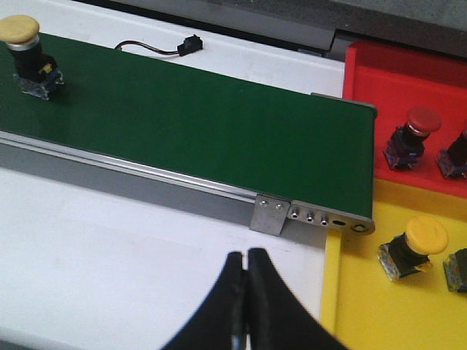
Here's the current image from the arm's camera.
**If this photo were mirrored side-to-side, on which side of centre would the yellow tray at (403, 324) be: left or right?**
left

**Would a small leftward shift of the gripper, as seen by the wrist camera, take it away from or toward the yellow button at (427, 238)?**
away from

